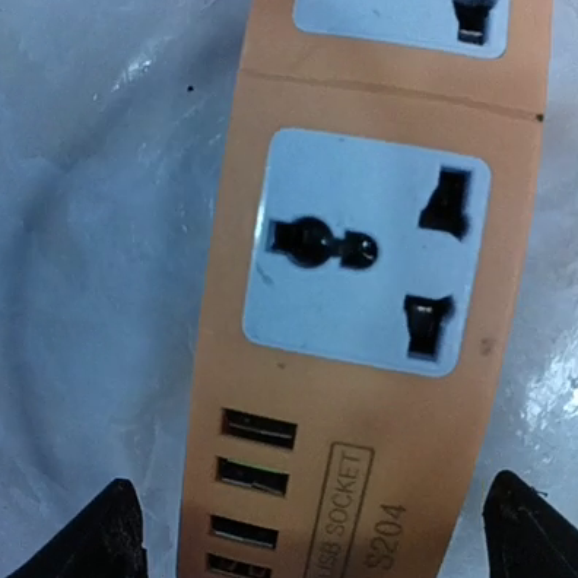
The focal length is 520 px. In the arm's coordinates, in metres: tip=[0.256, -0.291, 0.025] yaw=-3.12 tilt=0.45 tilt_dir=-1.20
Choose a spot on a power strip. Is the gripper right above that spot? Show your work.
Power strip: at (380, 168)
Going straight down, the gripper lands at: (311, 503)
Gap right in the image ≈ 0.014 m
Gap up in the image ≈ 0.063 m
Image right, in the arm's axes = (cos(yaw), sin(yaw)) = (cos(-3.12), sin(-3.12)) = (-1.000, -0.022)
Image up, in the arm's axes = (-sin(yaw), cos(yaw)) = (0.022, -1.000)
Move = gap right · image right + gap up · image up = 0.014 · (-1.000, -0.022) + 0.063 · (0.022, -1.000) = (-0.013, -0.063) m
New position = tip + move = (0.256, -0.291) + (-0.013, -0.063) = (0.243, -0.354) m
Length of the move = √((-0.013)² + (-0.063)²) = 0.064 m
Lined up (within 0.02 m)? 0.064 ≥ 0.02, so no
